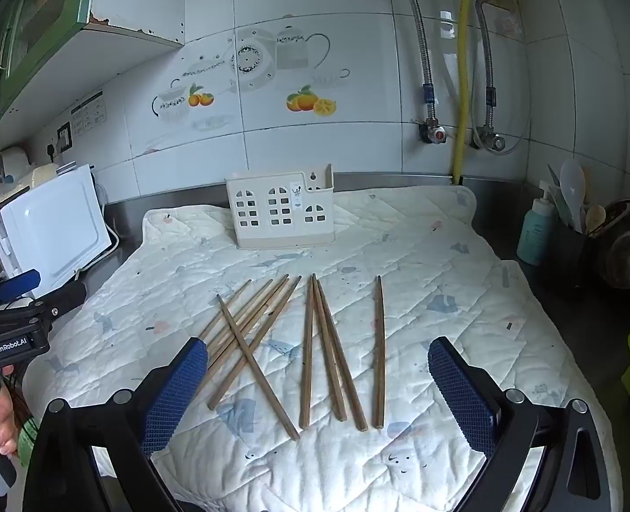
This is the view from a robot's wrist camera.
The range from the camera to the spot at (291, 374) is 0.258 m.
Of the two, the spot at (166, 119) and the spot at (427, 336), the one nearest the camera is the spot at (427, 336).
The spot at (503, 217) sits 0.525 m from the camera.
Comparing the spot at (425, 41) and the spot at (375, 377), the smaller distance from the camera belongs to the spot at (375, 377).
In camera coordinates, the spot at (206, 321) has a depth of 0.335 m.
